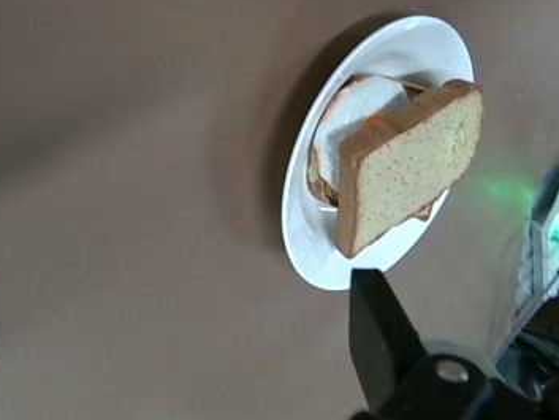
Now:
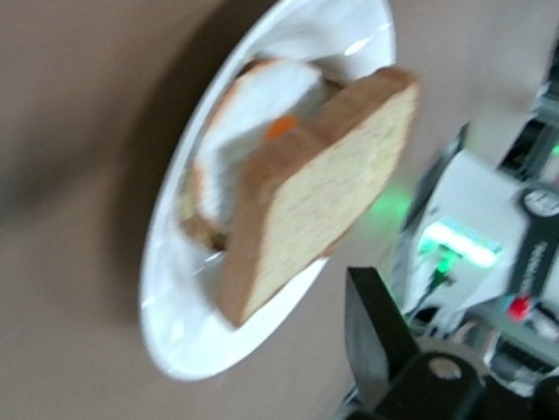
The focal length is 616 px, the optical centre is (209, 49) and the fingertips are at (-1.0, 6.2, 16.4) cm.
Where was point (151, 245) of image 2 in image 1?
[287, 196]
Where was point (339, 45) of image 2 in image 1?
[425, 64]
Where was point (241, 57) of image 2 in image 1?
[340, 77]
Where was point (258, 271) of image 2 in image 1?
[360, 216]
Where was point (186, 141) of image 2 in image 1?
[305, 130]
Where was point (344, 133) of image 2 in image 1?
[413, 125]
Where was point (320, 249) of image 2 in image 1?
[413, 209]
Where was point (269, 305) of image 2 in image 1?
[375, 245]
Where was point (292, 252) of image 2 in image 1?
[386, 207]
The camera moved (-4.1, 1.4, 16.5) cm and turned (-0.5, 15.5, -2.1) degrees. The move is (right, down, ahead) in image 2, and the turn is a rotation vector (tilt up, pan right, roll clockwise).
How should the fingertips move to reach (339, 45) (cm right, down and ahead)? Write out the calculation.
Match in image 1: (425, 64)
Lens distortion: small
Corrected for the turn = (425, 64) rotated by (0.5, -15.5, 2.1) degrees = (250, 62)
Shift in x = 250 − 339 = -89 px
Pixels from centre = 250 − 209 = 41 px
Depth = (focal length × move right − pixels from centre × move ahead) / shift = (616 × (-4.1) − 41 × 16.5) / (-89) = (-2525.6 − 676.5) / (-89) = -3202.1 / (-89) = 36.0 cm
Right of the camera = (x − centre x) × depth / focal length = (339 − 209) × 36.0 / 616 = 7.6 cm
Down from the camera = (y − centre y) × depth / focal length = (45 − 49) × 36.0 / 616 = -0.2 cm
From the fingertips = (right, down, depth) − fingertips = (7.6, -0.2, 36.0) − (-1.0, 6.2, 16.4) = (8.6, -6.4, 19.6) cm
Is that point where the fingertips would close? no
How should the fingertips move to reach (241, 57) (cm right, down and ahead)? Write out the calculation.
Match in image 1: (340, 77)
Lens distortion: small
Corrected for the turn = (340, 77) rotated by (0.5, -15.5, 2.1) degrees = (170, 73)
Shift in x = 170 − 241 = -71 px
Pixels from centre = 170 − 209 = -39 px
Depth = (focal length × move right − pixels from centre × move ahead) / shift = (616 × (-4.1) − (-39) × 16.5) / (-71) = (-2525.6 − (-643.5)) / (-71) = -1882.1 / (-71) = 26.5 cm
Right of the camera = (x − centre x) × depth / focal length = (241 − 209) × 26.5 / 616 = 1.4 cm
Down from the camera = (y − centre y) × depth / focal length = (57 − 49) × 26.5 / 616 = 0.3 cm
From the fingertips = (right, down, depth) − fingertips = (1.4, 0.3, 26.5) − (-1.0, 6.2, 16.4) = (2.4, -5.9, 10.1) cm
Is that point where the fingertips would close? no
